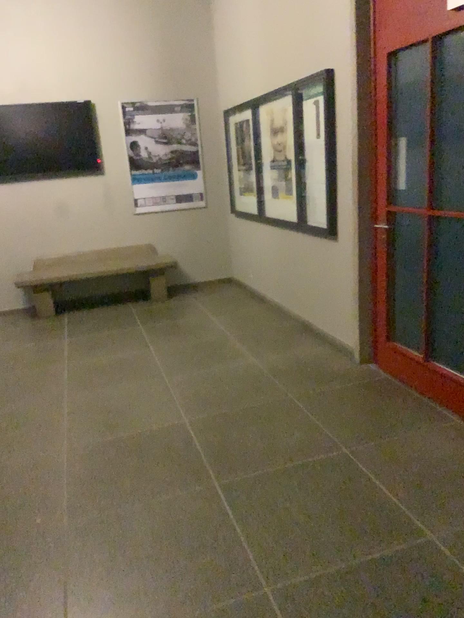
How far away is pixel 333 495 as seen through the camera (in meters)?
2.30

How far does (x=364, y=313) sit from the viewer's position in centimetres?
356

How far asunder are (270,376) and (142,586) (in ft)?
6.14

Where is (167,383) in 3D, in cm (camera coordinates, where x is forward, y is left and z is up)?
(361, 45, -57)

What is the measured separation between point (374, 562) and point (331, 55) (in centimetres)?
305

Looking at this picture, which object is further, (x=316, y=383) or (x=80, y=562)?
(x=316, y=383)

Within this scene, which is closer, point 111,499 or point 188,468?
point 111,499

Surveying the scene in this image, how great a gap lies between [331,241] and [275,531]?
227 centimetres

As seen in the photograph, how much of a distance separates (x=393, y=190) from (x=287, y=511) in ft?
6.65

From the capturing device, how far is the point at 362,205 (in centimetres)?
335

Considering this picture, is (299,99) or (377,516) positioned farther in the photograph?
(299,99)

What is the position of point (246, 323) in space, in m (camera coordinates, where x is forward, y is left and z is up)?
(4.70, -0.14, -0.19)

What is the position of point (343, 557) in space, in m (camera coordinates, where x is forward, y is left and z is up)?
(1.94, -0.42, -0.95)

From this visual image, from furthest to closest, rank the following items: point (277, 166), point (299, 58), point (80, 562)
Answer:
point (277, 166) → point (299, 58) → point (80, 562)

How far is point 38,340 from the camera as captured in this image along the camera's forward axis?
4777mm

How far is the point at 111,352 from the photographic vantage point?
4.29 meters

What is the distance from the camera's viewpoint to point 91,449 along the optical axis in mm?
2840

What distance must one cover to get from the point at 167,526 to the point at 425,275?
6.22 feet

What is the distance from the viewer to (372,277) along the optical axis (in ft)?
11.2

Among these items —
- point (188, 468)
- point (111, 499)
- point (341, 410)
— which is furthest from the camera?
point (341, 410)

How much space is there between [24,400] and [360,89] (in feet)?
9.78

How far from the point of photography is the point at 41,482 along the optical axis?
2.58 meters

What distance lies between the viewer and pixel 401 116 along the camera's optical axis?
317 centimetres
